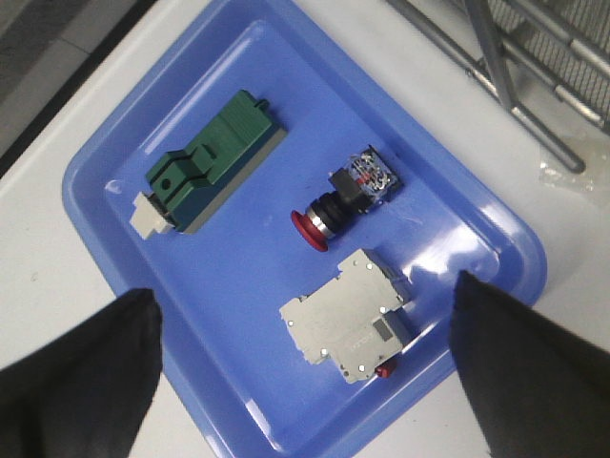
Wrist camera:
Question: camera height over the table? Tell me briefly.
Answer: The camera is 339 millimetres above the table.

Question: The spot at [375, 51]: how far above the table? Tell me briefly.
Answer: The spot at [375, 51] is 0 millimetres above the table.

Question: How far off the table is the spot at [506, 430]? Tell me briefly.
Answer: The spot at [506, 430] is 237 millimetres above the table.

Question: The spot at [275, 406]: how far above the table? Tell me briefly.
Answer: Relative to the table, the height of the spot at [275, 406] is 0 millimetres.

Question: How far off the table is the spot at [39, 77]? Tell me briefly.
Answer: Relative to the table, the height of the spot at [39, 77] is 44 millimetres.

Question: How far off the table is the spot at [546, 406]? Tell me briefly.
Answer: Relative to the table, the height of the spot at [546, 406] is 249 millimetres.

